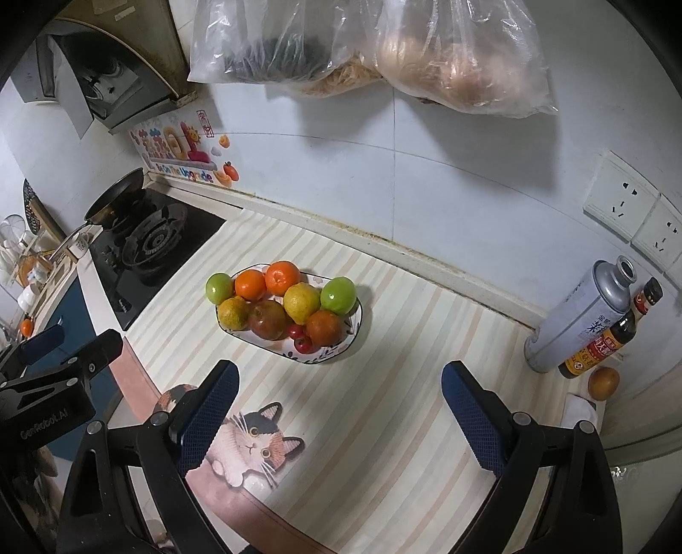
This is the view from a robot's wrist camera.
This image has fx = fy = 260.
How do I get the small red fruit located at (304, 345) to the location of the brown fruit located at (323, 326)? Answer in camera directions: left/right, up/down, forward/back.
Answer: right 3.0 cm, up 3.1 cm and back 1.0 cm
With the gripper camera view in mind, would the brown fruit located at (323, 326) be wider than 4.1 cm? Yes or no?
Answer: yes
